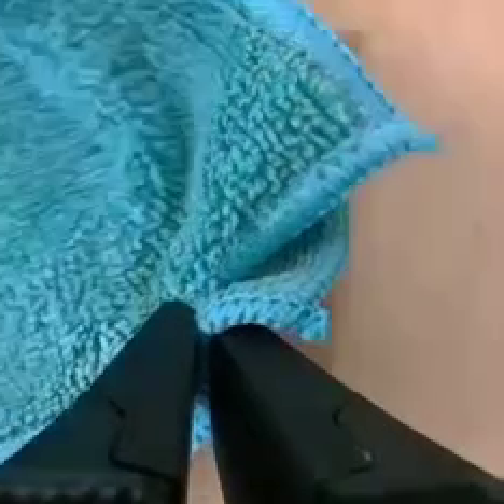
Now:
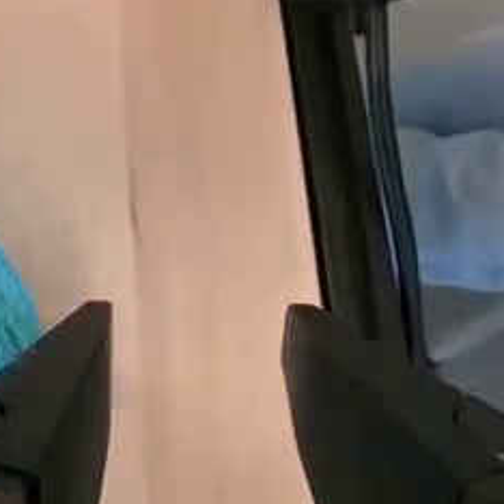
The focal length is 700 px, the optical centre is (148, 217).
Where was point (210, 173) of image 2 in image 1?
out of view
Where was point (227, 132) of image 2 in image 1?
out of view
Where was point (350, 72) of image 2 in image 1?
out of view
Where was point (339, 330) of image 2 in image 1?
on the gripper
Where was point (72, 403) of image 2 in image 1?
on the gripper
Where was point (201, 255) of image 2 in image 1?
out of view
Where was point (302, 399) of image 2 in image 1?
on the gripper
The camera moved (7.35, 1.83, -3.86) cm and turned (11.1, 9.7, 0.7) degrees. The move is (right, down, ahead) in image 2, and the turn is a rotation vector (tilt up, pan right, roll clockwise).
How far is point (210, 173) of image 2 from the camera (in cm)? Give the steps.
In image 1: out of view, so can't triangulate
Depth by eye ≈ 19.1 cm
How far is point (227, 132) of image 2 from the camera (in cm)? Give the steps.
In image 1: out of view, so can't triangulate
Depth by eye ≈ 19.5 cm
